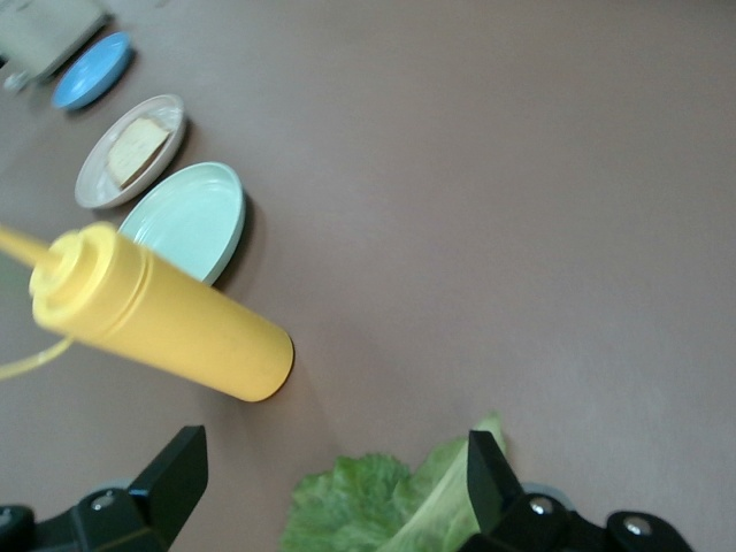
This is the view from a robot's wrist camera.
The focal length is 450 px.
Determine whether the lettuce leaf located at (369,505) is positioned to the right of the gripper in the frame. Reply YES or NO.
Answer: YES.
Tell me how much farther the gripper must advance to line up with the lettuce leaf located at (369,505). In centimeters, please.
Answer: I'd say 8.9 centimeters.
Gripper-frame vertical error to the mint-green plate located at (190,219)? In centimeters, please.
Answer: The gripper's vertical error to the mint-green plate located at (190,219), expressed in its own frame, is 8.6 centimeters up.
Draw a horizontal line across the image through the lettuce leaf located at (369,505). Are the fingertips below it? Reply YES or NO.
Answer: NO.
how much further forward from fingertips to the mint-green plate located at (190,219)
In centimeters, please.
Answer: Something like 34.8 centimeters.
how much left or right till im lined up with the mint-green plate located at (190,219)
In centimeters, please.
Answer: About 18.8 centimeters to the left, I think.
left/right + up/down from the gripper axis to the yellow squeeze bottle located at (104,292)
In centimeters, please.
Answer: It's 12.3 centimeters to the left and 4.5 centimeters up in the gripper's frame.
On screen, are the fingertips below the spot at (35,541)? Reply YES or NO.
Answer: NO.
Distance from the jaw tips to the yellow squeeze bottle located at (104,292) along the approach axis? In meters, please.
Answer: 0.065 meters ahead.
